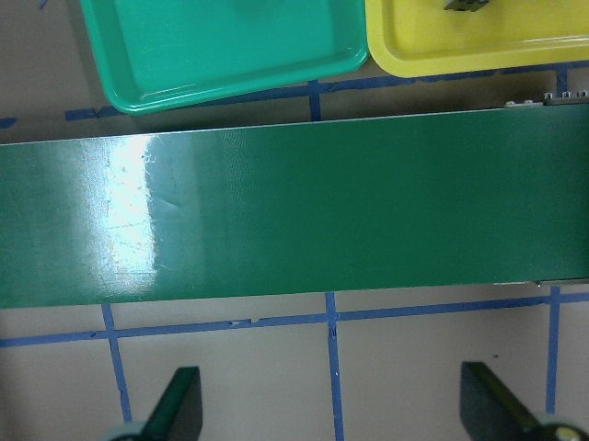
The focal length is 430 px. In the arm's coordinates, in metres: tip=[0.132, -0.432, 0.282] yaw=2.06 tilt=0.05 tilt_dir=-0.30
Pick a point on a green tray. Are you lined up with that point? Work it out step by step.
Green tray: at (170, 54)
Going straight down, the gripper lands at: (319, 250)
Error right in the picture ≈ -0.139 m
Error up in the picture ≈ 0.182 m
Picture right, in the arm's axes = (cos(yaw), sin(yaw)) = (cos(2.06), sin(2.06)) = (-0.470, 0.883)
Picture up, in the arm's axes = (-sin(yaw), cos(yaw)) = (-0.883, -0.470)
Move = error right × picture right + error up × picture up = -0.139 × (-0.470, 0.883) + 0.182 × (-0.883, -0.470) = (-0.095, -0.208) m
Target = tip + move = (0.132, -0.432) + (-0.095, -0.208) = (0.037, -0.640) m
Distance to move = √((-0.095)² + (-0.208)²) = 0.229 m
Lined up (within 0.02 m)? 0.229 ≥ 0.02, so no
